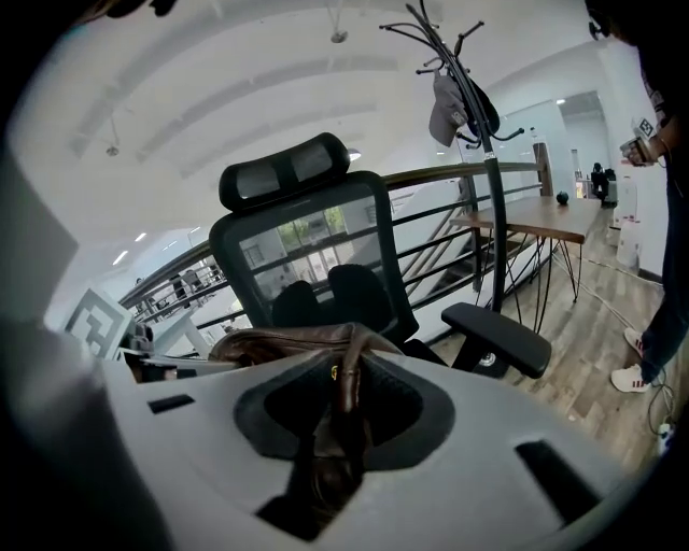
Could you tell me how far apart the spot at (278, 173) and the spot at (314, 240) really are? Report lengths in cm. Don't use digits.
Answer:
twenty-three centimetres
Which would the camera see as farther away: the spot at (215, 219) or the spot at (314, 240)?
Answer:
the spot at (215, 219)
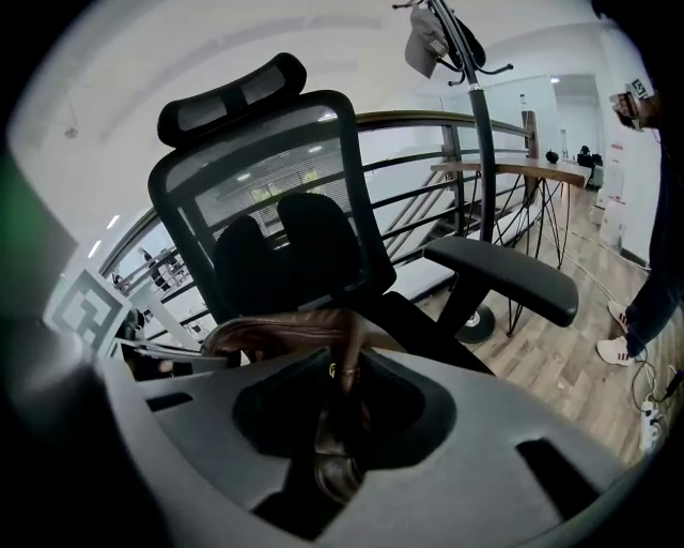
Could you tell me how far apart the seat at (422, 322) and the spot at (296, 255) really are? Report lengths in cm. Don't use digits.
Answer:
thirty-three centimetres
